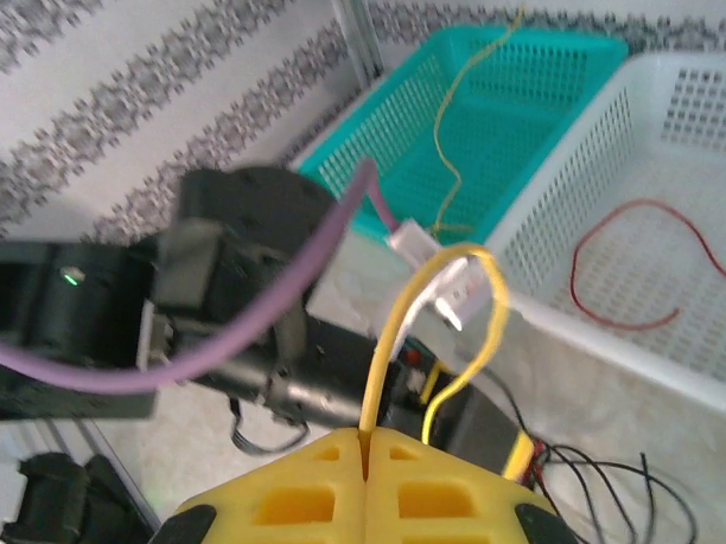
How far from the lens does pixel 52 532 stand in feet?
1.188

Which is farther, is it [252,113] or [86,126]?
[252,113]

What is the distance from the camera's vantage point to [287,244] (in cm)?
17.8

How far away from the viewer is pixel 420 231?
27.7 cm

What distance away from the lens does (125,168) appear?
25.68 inches

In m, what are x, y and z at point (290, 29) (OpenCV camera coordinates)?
(-0.118, -0.392, 0.752)

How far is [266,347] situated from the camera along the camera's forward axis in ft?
0.711

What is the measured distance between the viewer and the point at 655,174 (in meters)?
0.521

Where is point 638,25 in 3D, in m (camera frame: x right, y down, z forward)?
(0.324, -0.290, 0.550)

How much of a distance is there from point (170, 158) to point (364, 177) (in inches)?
23.72

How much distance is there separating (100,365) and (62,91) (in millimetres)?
518

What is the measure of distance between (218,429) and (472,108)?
0.557 metres

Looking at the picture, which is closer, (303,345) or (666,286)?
(303,345)

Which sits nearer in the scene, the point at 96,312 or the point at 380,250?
the point at 96,312

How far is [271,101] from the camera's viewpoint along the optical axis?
779 millimetres

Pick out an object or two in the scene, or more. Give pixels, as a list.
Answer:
- yellow cable (390, 331)

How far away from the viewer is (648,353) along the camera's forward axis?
319 mm

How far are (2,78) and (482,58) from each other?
1.939ft
